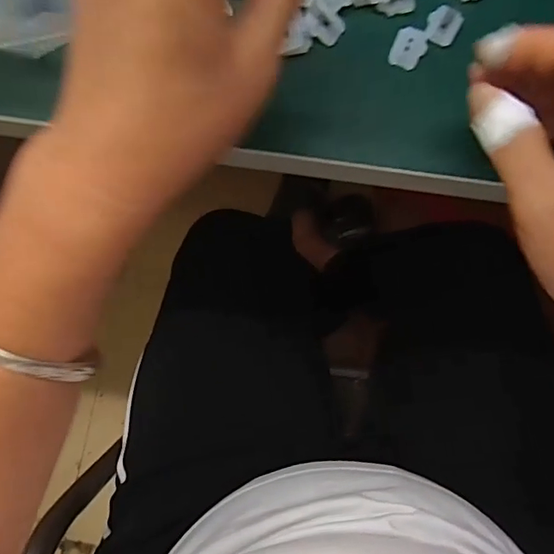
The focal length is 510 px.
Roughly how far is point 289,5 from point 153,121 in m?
0.073

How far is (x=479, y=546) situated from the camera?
353 mm

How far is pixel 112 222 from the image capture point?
182 mm

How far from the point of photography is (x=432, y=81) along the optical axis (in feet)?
1.000

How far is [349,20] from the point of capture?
31.2 cm

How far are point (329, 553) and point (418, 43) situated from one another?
1.045 ft

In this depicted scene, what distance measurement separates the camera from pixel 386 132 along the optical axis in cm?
30.7

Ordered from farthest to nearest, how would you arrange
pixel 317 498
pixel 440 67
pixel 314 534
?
pixel 317 498 > pixel 314 534 > pixel 440 67

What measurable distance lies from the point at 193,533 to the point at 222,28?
370mm

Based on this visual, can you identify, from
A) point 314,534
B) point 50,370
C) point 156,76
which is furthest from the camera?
point 314,534

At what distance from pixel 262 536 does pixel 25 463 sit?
0.638 feet

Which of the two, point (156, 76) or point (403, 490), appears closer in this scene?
point (156, 76)

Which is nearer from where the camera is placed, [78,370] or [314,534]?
[78,370]

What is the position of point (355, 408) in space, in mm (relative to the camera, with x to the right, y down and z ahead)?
(86, 148, 551)

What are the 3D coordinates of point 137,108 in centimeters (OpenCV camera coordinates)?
(-4.6, -5.5, 17.5)

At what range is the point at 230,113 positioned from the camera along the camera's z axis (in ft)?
0.633

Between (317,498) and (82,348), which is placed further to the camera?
(317,498)

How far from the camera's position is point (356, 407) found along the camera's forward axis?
55.2cm

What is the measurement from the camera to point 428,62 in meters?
0.304

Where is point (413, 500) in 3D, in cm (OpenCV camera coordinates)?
(10.5, 17.4, 37.7)

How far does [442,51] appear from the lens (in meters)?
0.304

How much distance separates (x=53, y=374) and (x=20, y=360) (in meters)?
0.014
